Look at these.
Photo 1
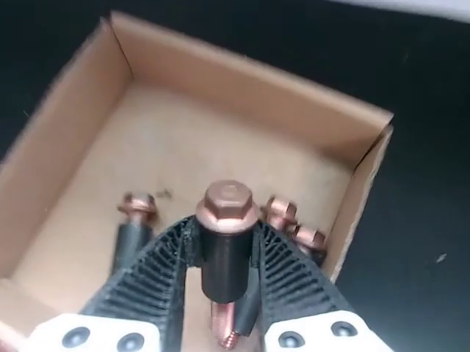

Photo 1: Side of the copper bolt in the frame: left.
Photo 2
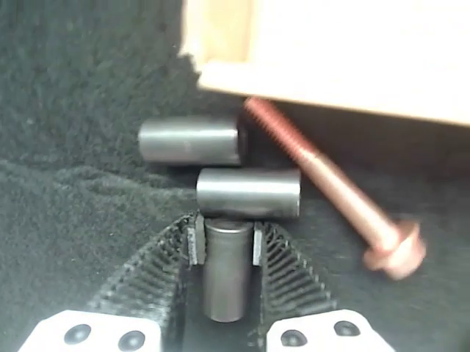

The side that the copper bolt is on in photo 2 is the right.
